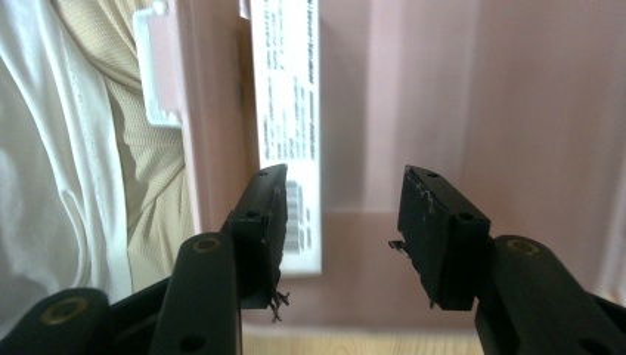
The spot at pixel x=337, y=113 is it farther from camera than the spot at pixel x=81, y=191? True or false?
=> false
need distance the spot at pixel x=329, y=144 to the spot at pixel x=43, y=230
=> approx 9 inches
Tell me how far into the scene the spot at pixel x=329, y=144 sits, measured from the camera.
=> About 9 inches from the camera.
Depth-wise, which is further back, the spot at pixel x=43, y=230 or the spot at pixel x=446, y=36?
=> I'd go with the spot at pixel x=43, y=230.
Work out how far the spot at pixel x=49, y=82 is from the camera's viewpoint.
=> Estimated at 9 inches.
